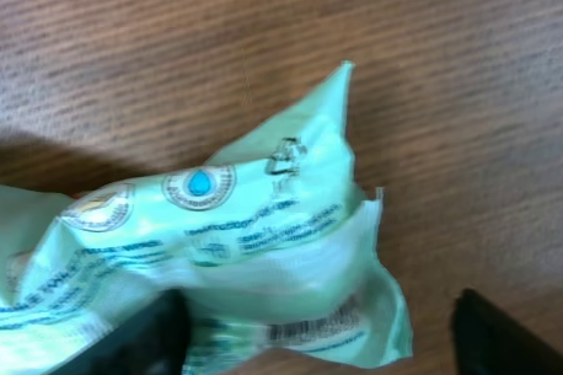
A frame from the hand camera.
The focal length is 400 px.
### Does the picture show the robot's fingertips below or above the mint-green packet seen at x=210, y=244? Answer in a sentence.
The robot's fingertips appear below the mint-green packet seen at x=210, y=244 in the picture.

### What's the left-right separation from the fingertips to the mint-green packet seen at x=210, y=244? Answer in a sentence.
Relative to the jaws, the side-to-side position of the mint-green packet seen at x=210, y=244 is 0.9 in to the left.

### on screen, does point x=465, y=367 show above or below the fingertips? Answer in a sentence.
In the photo, point x=465, y=367 is below the fingertips.

